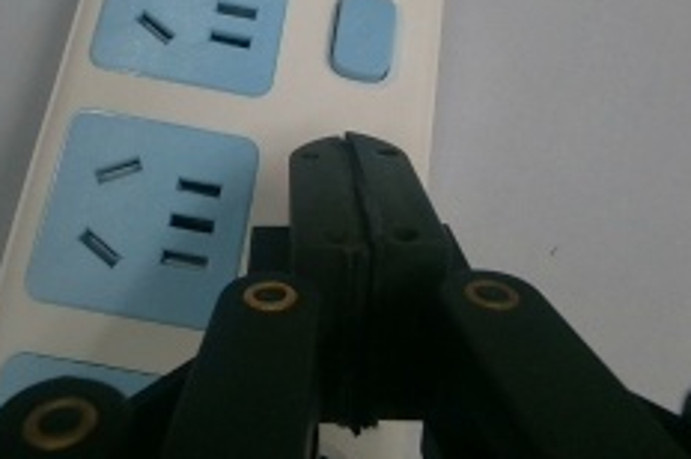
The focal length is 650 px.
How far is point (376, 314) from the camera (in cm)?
7.8
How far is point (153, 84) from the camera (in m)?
0.121
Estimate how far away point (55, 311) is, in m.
0.107
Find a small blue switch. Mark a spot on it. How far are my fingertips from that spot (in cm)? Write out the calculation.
Where the fingertips would meet: pixel (338, 192), depth: about 11.4 cm
Small blue switch: pixel (364, 34), depth: about 12.8 cm
Forward = object depth - fingertip depth = 12.8 - 11.4 = 1.4 cm
Right of the fingertips: about 0.7 cm
Down from the fingertips: about -3.0 cm
Distance = sqrt(forward^2 + right^2 + down^2) = sqrt(1.4^2 + 0.7^2 + (-3.0)^2) = 3.4 cm
